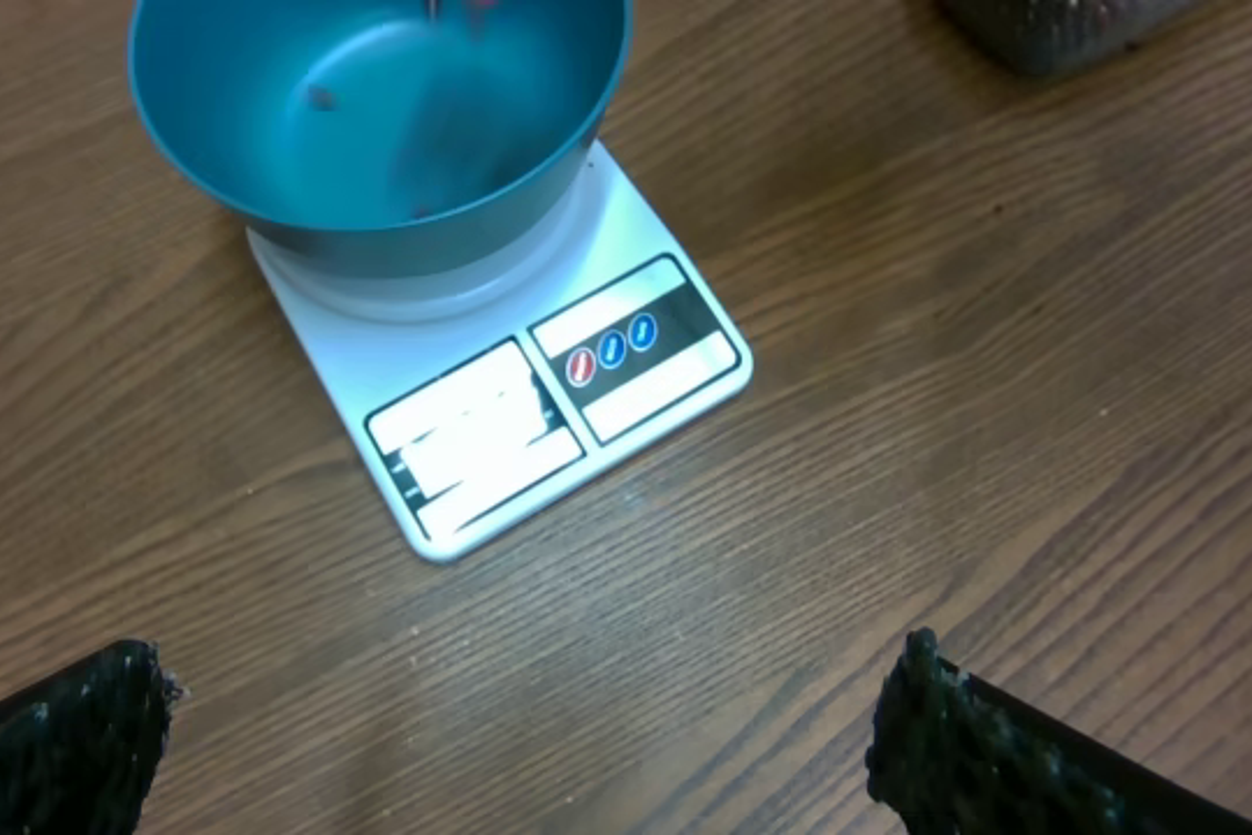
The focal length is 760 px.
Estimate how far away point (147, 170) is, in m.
0.356
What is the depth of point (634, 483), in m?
0.297
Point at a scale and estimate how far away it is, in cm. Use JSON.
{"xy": [513, 367], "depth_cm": 29.3}
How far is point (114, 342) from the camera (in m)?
0.325
